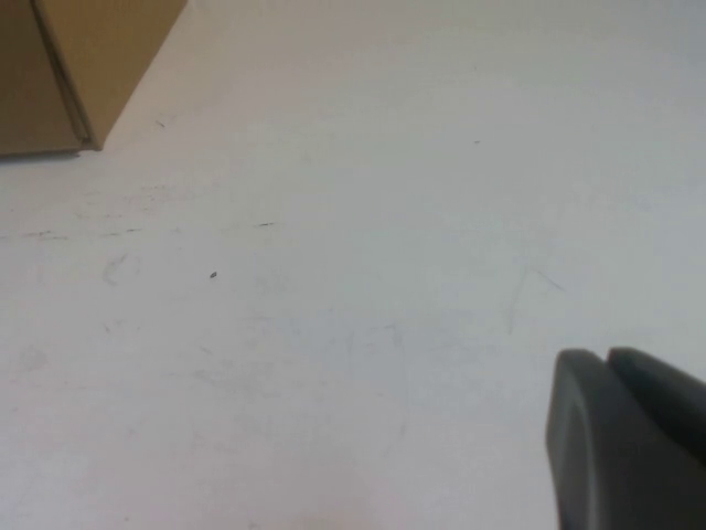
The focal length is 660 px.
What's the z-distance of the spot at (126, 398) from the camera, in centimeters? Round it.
30 cm, roughly.
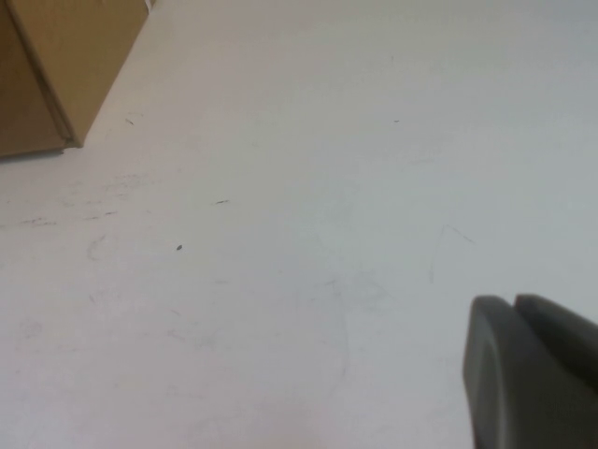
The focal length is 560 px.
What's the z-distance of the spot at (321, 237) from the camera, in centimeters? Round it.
35 cm, roughly.
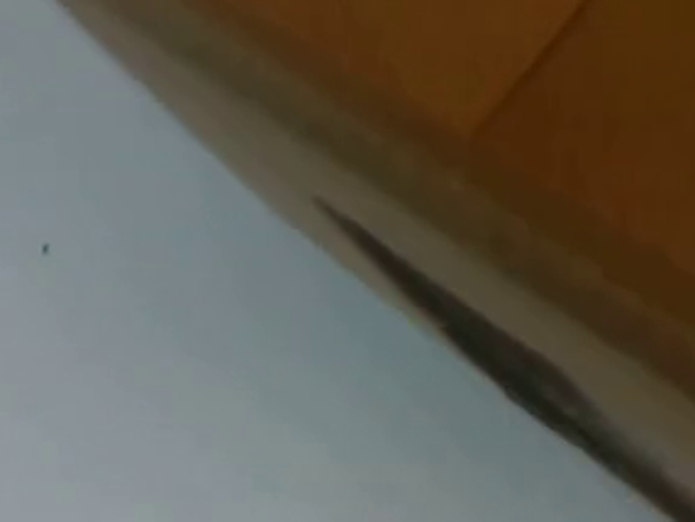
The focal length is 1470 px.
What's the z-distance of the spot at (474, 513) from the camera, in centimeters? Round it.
40 cm, roughly.
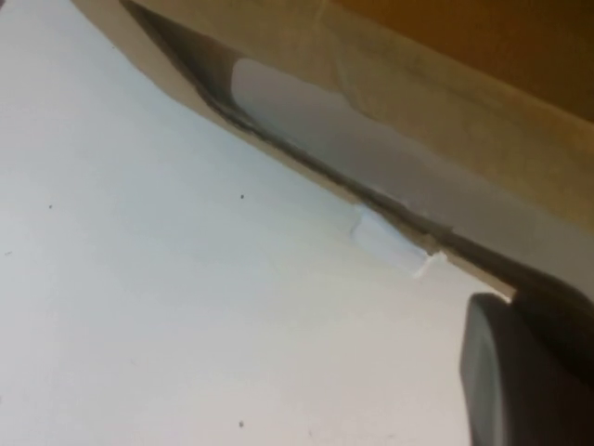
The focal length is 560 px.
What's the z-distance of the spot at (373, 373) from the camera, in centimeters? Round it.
37 cm, roughly.
